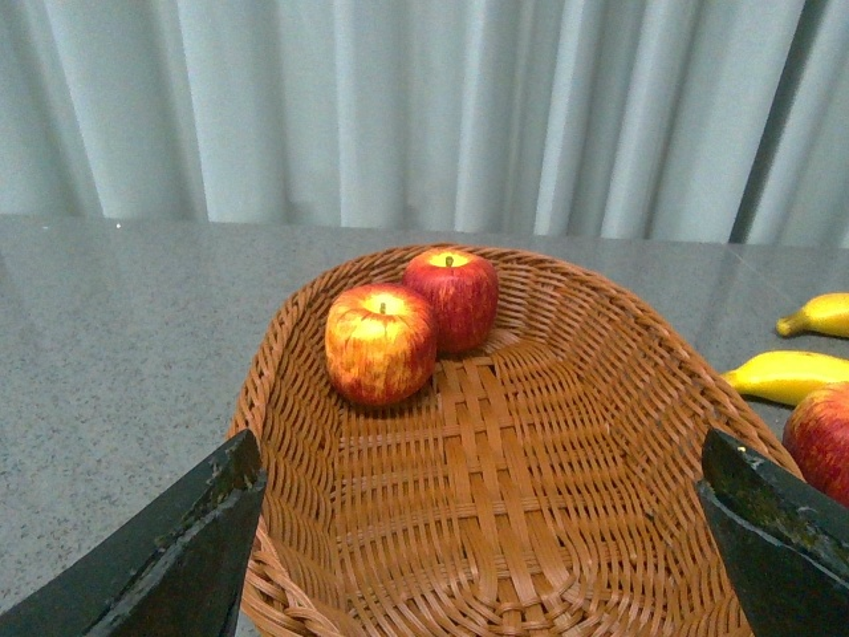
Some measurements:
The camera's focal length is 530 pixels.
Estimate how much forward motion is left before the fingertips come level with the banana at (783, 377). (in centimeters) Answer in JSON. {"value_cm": 21.1}
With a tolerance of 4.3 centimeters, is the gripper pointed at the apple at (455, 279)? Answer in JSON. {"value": false}
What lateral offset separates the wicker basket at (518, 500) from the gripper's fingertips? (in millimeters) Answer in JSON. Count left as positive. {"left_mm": -39}
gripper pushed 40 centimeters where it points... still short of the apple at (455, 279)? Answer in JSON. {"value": false}
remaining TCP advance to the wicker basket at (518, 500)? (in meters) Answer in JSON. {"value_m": 0.110}
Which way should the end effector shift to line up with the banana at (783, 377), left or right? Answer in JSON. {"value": "right"}
